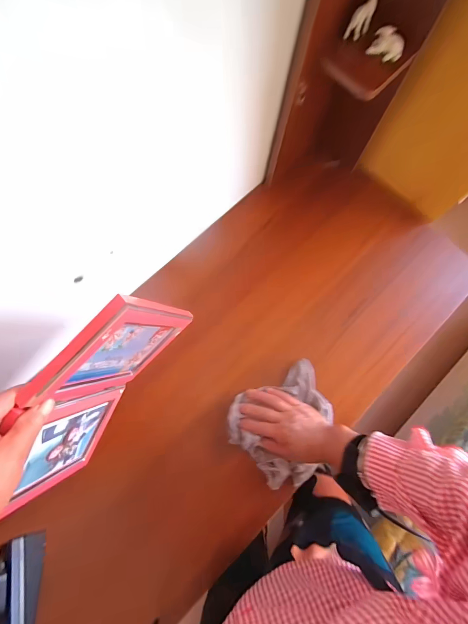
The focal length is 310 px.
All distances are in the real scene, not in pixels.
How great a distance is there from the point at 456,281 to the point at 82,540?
31.12 inches

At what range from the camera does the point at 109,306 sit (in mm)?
286

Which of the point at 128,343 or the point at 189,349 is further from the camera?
the point at 189,349

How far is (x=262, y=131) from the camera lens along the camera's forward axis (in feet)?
1.706

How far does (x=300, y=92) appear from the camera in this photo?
0.459 metres

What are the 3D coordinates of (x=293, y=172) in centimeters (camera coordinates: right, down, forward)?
(12.2, -28.5, 63.3)

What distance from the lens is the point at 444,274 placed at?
0.613 m

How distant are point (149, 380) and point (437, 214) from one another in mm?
633

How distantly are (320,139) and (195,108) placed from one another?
0.286m

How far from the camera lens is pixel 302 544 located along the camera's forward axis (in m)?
0.476

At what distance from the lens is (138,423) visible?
21.53 inches

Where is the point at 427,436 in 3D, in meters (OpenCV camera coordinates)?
(0.243, 0.157, 0.389)

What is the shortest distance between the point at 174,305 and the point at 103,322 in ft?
1.012

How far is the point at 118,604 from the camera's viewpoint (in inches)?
18.31

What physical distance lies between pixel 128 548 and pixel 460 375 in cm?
104.2

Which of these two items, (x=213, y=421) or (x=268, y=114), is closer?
(x=268, y=114)

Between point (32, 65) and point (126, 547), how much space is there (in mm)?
677

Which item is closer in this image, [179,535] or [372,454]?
[372,454]

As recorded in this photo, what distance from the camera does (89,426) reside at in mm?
443

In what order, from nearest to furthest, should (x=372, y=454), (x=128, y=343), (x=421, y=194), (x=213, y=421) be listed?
(x=128, y=343) → (x=372, y=454) → (x=213, y=421) → (x=421, y=194)

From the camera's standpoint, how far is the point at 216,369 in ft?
1.905

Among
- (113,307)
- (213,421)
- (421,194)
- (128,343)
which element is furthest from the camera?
(421,194)

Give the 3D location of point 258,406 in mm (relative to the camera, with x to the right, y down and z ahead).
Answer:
(41, 159, 524)
